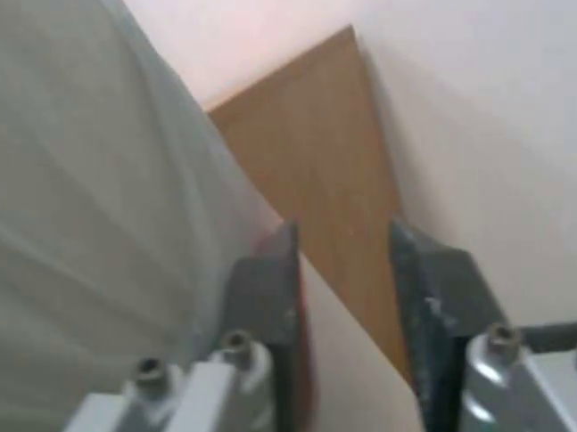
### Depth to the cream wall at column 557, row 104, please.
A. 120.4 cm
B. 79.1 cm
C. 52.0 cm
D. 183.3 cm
C. 52.0 cm

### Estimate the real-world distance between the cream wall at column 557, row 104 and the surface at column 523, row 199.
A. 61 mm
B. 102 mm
B. 102 mm

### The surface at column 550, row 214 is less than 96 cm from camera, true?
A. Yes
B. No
A. Yes

